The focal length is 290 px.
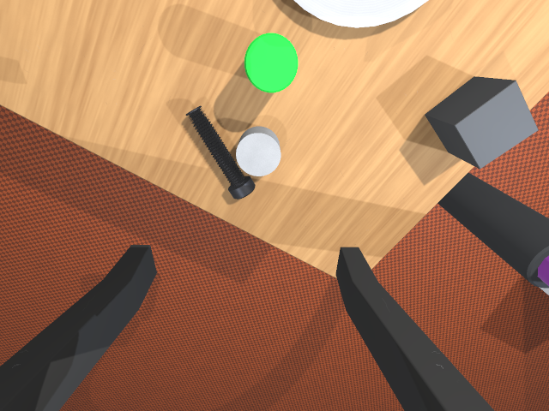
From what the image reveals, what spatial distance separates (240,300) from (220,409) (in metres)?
0.915

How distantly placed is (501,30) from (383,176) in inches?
7.21

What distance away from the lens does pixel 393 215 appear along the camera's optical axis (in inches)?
15.31

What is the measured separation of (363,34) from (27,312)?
177.9 centimetres

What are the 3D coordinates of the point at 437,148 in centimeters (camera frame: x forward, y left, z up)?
(34.8, -19.6, 6.9)

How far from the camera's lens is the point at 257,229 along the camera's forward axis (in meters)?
0.394

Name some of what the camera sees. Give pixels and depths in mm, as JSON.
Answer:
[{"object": "bolt", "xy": [221, 155], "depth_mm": 322}, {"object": "block", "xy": [482, 120], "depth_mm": 274}, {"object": "cylinder", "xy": [258, 151], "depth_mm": 311}]

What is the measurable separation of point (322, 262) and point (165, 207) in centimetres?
85.6

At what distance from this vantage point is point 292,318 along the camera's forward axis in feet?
4.650

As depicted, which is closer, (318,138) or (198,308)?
(318,138)

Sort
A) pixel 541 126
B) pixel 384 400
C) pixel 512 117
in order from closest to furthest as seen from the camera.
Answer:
pixel 512 117, pixel 541 126, pixel 384 400

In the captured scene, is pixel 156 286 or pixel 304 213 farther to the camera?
pixel 156 286

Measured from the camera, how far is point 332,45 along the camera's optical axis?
0.295 metres

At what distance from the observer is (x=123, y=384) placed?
1.627m

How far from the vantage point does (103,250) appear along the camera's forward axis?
1.205 m

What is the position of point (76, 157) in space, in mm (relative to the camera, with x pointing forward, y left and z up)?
(1020, 699, 171)

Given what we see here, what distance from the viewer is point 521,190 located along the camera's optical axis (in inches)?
44.20

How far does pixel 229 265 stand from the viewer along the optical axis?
1.255 m
